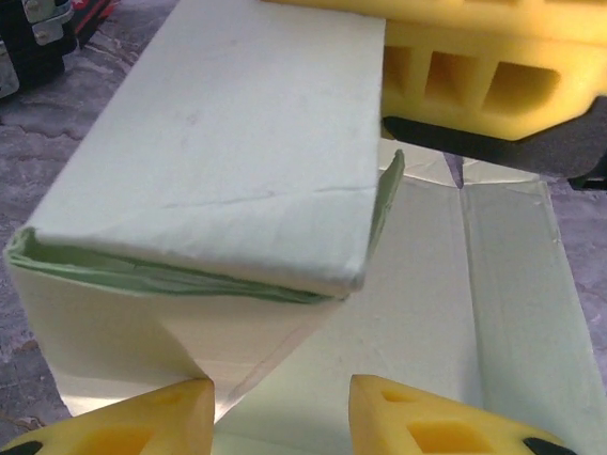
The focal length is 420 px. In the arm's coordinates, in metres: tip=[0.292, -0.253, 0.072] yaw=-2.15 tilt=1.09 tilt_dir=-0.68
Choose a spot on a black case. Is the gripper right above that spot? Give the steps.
Black case: at (18, 22)
Going straight down, the gripper lands at: (278, 399)
Error right in the picture ≈ -0.110 m
Error up in the picture ≈ 0.154 m
Picture right, in the arm's axes = (cos(yaw), sin(yaw)) = (cos(-2.15), sin(-2.15)) = (-0.547, -0.837)
Picture up, in the arm's axes = (-sin(yaw), cos(yaw)) = (0.837, -0.547)
Move = error right · picture right + error up · picture up = -0.110 · (-0.547, -0.837) + 0.154 · (0.837, -0.547) = (0.189, 0.008) m
Target = tip + move = (0.292, -0.253) + (0.189, 0.008) = (0.481, -0.245) m
Distance to move = √(0.189² + 0.008²) = 0.189 m
Lined up (within 0.02 m)? 0.189 ≥ 0.02, so no
